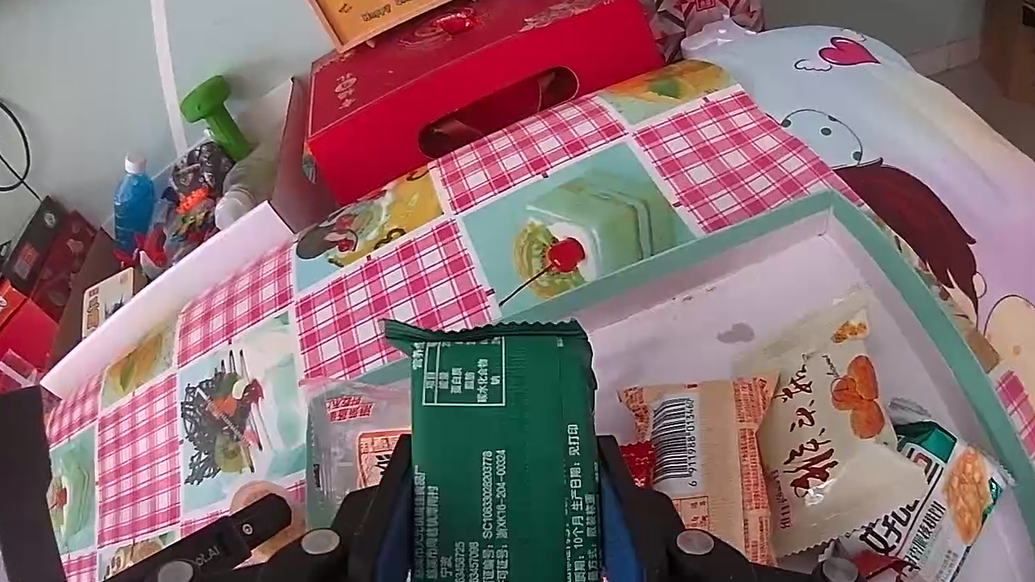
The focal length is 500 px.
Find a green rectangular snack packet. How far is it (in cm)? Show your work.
Position in the image: (505, 476)
Edges: (411, 483), (598, 476)
Span in pixels = sqrt((598 - 411)**2 + (483 - 476)**2) = 187 px
Physical span ~ 3.9 cm
Distance from the camera = focal length * physical span / span in pixels = 500 * 3.9 / 187 = 10.4 cm
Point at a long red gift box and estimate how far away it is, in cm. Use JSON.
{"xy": [477, 94], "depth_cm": 40.9}
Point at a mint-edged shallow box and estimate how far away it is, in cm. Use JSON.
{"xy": [923, 297], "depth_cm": 15.8}
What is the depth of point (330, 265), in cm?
32.9
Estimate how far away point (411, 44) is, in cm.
45.8
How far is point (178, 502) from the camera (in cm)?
27.6
